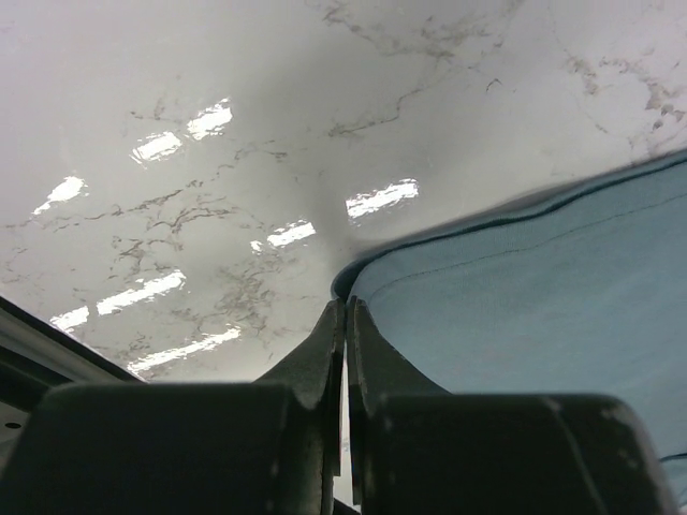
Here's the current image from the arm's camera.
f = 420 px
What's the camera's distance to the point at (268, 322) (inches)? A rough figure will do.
7 inches
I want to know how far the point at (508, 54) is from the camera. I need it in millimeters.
116 millimeters
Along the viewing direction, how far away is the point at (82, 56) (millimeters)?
103 millimeters
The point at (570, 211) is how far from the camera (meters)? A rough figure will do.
0.16 meters
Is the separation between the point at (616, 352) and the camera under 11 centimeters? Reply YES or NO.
NO
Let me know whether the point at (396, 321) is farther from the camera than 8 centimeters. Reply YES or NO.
YES
